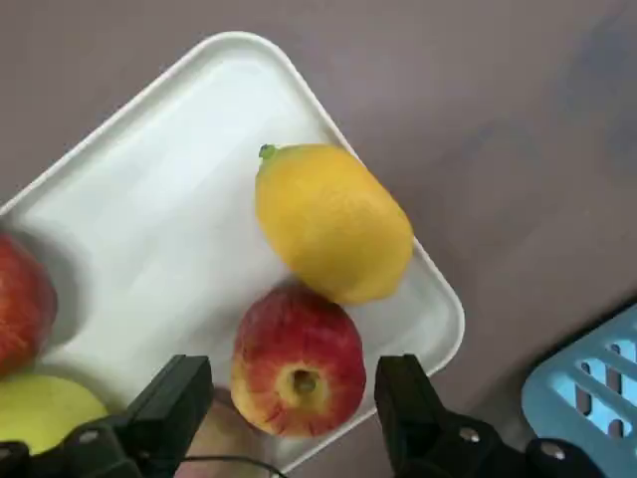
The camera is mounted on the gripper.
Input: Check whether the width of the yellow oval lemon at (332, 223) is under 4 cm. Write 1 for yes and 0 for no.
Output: 0
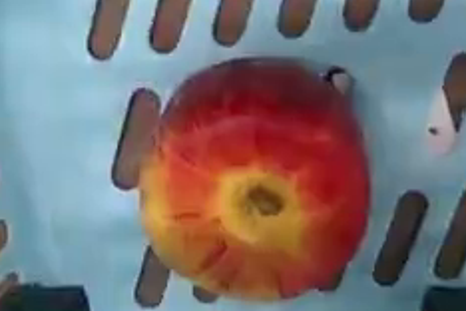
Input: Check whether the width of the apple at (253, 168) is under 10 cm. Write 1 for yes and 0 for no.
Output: 1
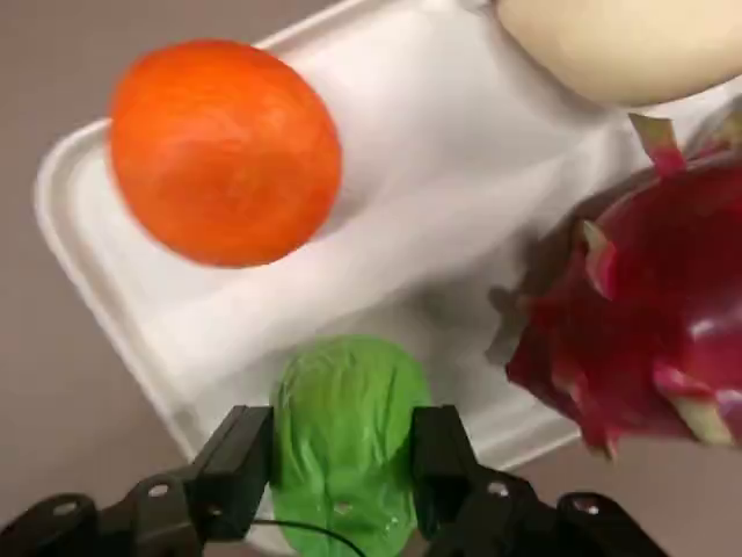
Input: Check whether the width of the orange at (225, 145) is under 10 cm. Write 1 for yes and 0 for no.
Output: 1
